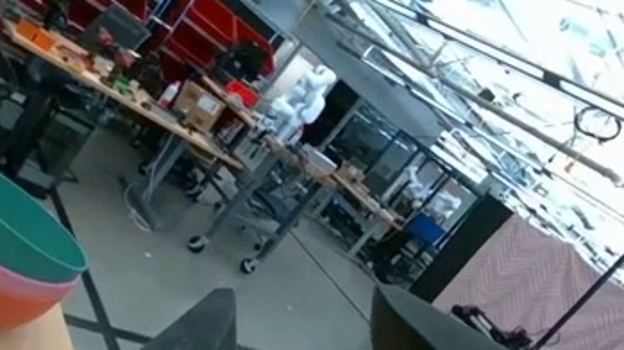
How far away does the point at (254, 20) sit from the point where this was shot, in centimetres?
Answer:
529.8cm
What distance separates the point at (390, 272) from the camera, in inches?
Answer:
219.3in
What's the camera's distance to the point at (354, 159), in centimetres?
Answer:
555.2cm
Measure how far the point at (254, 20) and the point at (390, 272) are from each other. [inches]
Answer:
104.8in
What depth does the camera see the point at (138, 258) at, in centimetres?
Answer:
325.6cm
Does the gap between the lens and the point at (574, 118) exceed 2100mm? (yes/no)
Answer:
yes
